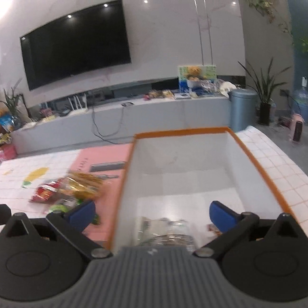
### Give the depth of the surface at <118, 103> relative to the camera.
Estimated at 169.5 centimeters.

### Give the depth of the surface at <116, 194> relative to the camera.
Estimated at 39.8 centimeters.

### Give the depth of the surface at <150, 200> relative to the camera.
Estimated at 36.3 centimeters.

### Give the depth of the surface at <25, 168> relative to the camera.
Estimated at 57.9 centimeters.

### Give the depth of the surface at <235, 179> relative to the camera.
Estimated at 34.7 centimeters.

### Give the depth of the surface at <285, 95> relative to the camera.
Estimated at 169.0 centimeters.

